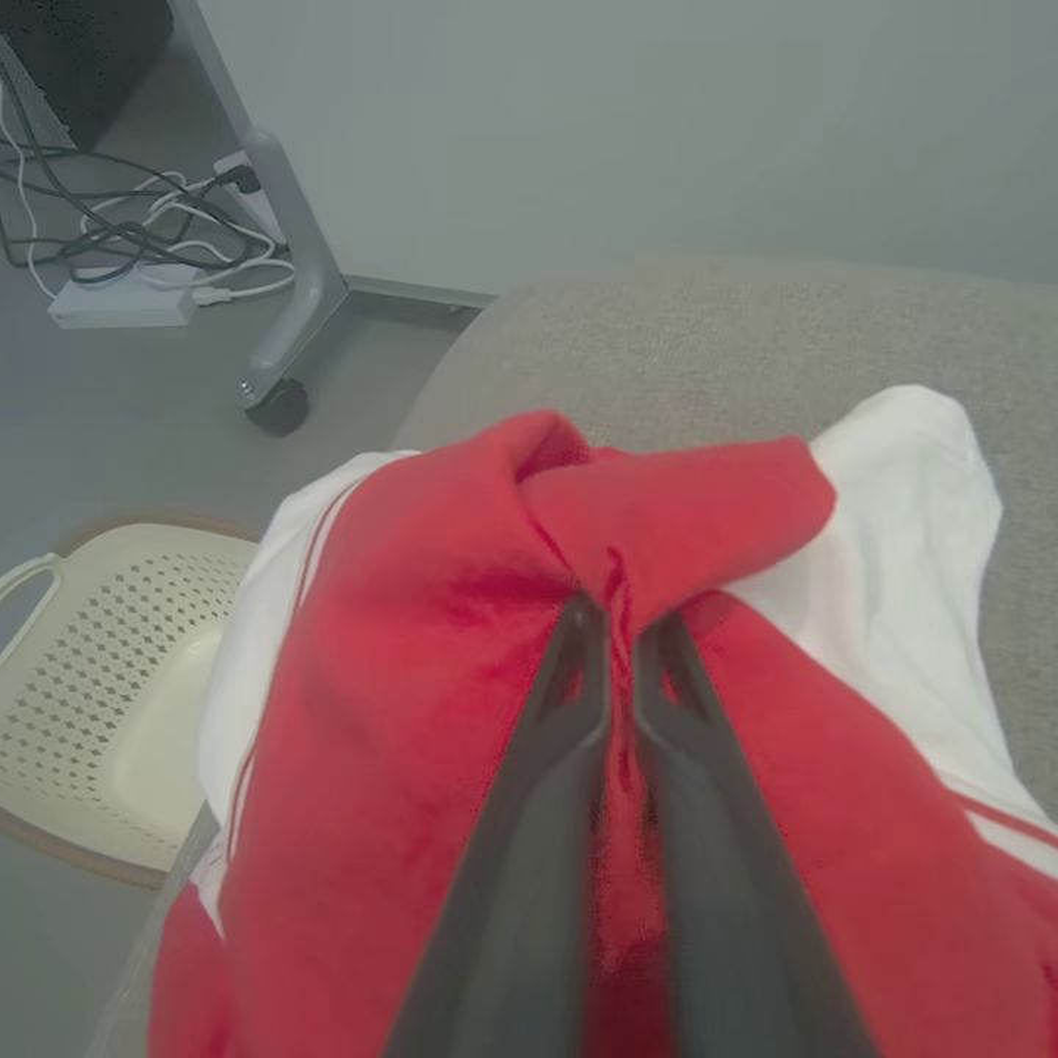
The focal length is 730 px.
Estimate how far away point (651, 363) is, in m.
0.31
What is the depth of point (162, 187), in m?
1.07
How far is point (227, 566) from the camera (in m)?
0.57
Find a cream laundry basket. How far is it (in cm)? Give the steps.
Position in the image: (63, 732)
Opposite edges: (46, 851), (116, 520)
Size in pixels = √((116 - 46)² + (851 - 520)²) = 338 px
Actual size ≈ 23.8 cm
Depth = focal length × actual size / size in pixels = 730 × 23.8 / 338 = 51.4 cm
